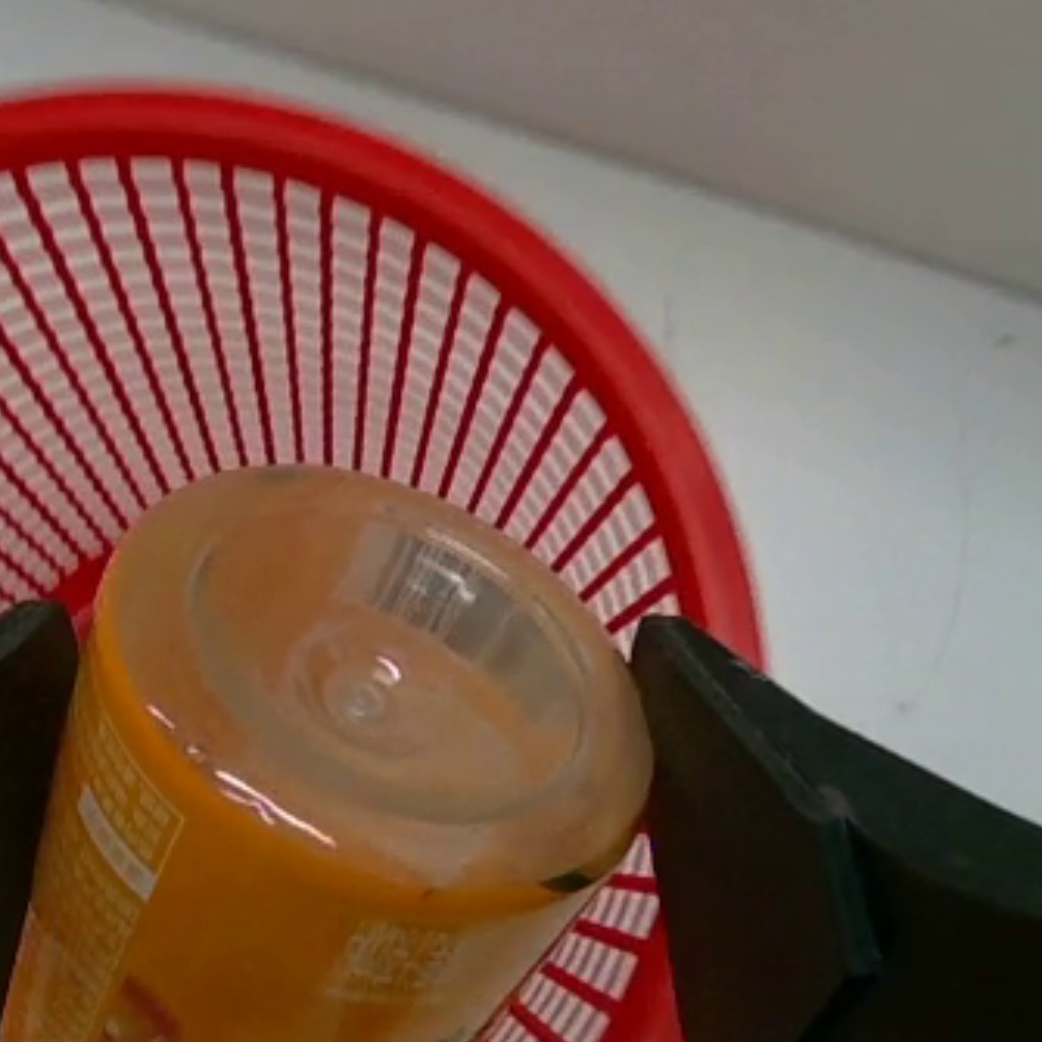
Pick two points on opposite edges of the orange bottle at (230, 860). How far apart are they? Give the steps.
True size ≈ 5.1 cm
Endpoints: (49, 819), (556, 934)
Size in pixels = √((556 - 49)² + (934 - 819)²) = 520 px
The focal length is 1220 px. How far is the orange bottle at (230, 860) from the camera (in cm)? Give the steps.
Depth = focal length × true size / size in pixels = 1220 × 5.1 / 520 = 12.0 cm
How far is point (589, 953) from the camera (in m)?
0.250
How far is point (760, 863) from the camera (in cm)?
10.1
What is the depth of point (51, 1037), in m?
0.129
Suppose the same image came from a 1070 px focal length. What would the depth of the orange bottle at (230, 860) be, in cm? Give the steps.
Depth = focal length × true size / size in pixels = 1070 × 5.1 / 520 = 10.5 cm
